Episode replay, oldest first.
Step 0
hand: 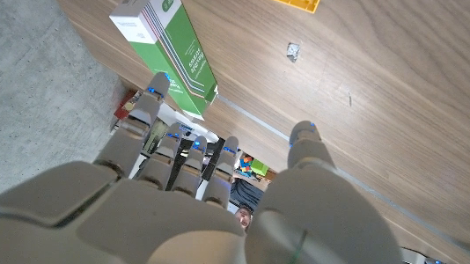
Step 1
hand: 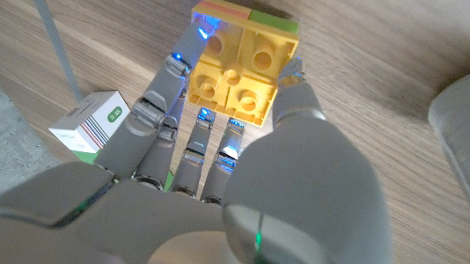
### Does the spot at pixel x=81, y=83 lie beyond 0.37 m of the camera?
nope

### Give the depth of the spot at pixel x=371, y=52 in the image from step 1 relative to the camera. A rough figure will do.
Estimated at 0.14 m.

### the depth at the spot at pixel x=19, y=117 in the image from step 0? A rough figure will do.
Approximately 0.47 m.

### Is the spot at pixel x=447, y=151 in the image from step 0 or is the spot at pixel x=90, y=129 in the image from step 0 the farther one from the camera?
The spot at pixel x=90, y=129 in the image from step 0 is further.

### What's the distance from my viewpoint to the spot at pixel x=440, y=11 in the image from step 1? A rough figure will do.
About 0.12 m from the camera.

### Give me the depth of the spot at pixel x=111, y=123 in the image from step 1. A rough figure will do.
0.24 m.

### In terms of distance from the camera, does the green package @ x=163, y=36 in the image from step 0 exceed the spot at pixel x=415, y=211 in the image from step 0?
nope

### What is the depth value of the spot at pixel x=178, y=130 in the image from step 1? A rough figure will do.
Close to 0.27 m.

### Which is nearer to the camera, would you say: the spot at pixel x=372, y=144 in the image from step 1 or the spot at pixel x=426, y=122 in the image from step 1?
The spot at pixel x=426, y=122 in the image from step 1 sits closer.

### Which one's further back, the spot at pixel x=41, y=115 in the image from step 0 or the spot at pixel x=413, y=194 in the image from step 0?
The spot at pixel x=41, y=115 in the image from step 0 is the more distant one.

